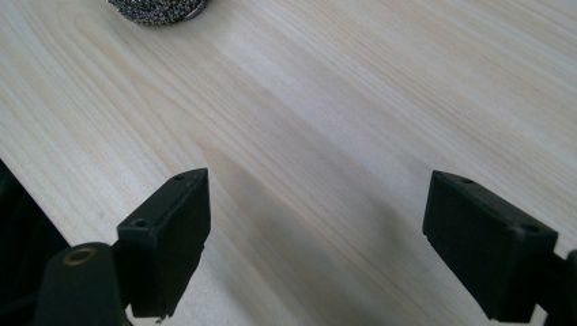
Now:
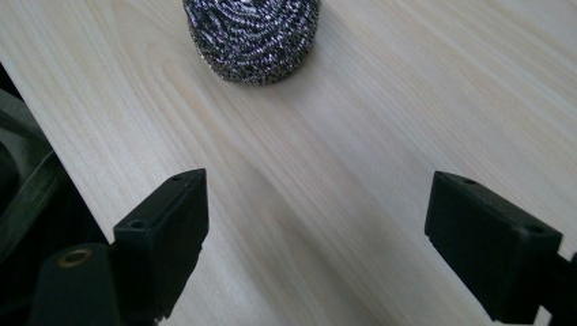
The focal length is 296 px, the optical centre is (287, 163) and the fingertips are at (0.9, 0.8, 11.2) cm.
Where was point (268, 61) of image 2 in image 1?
out of view
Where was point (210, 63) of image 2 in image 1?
[117, 6]
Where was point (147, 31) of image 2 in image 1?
out of view
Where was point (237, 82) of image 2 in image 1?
[147, 22]
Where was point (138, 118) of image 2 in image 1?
[53, 73]
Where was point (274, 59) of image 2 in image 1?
out of view
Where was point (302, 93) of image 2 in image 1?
[215, 27]
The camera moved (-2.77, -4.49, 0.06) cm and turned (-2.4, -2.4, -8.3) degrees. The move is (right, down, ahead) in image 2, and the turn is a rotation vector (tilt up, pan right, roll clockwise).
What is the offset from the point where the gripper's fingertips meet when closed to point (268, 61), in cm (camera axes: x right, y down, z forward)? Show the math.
Same point in image 1: out of view, so can't triangulate
Depth ≈ 12.3 cm
Right of the camera = (x - centre x) · depth / focal length = (268 - 287) · 12.3 / 296 = -0.8 cm
Down from the camera = (y - centre y) · depth / focal length = (61 - 163) · 12.3 / 296 = -4.2 cm
Offset = (right, down, depth) - fingertips = (-0.8, -4.2, 12.3) - (0.9, 0.8, 11.2) = (-1.7, -5.0, 1.1) cm
Between the fingers? no
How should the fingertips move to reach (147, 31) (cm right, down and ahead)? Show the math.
Same point in image 1: out of view, so can't triangulate
Depth ≈ 15.9 cm
Right of the camera = (x - centre x) · depth / focal length = (147 - 287) · 15.9 / 296 = -7.5 cm
Down from the camera = (y - centre y) · depth / focal length = (31 - 163) · 15.9 / 296 = -7.1 cm
Offset = (right, down, depth) - fingertips = (-7.5, -7.1, 15.9) - (0.9, 0.8, 11.2) = (-8.4, -7.9, 4.7) cm
Between the fingers? no
